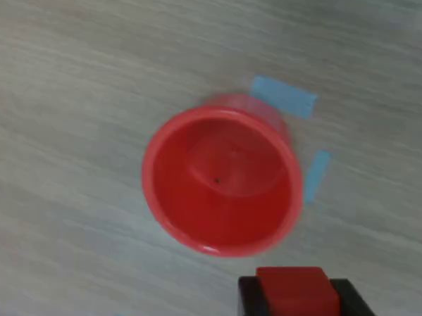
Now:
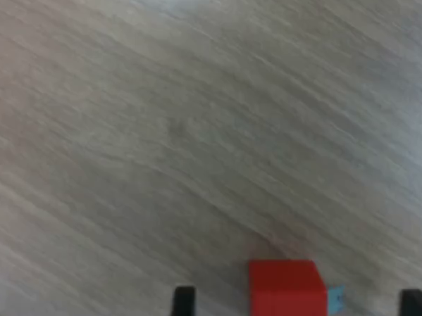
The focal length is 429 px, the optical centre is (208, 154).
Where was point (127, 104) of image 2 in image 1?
out of view
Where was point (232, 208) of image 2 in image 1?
out of view
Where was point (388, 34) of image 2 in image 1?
out of view
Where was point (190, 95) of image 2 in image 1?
out of view
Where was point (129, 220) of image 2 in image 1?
out of view
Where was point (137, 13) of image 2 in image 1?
out of view
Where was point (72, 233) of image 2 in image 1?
out of view
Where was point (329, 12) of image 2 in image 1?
out of view
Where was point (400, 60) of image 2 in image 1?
out of view
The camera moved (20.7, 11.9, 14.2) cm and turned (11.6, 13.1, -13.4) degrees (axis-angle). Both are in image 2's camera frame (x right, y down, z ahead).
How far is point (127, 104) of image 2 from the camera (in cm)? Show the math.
Match in image 1: out of view, so can't triangulate
Depth ≈ 16.1 cm
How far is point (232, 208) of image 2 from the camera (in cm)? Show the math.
Match in image 1: out of view, so can't triangulate
Depth ≈ 16.5 cm
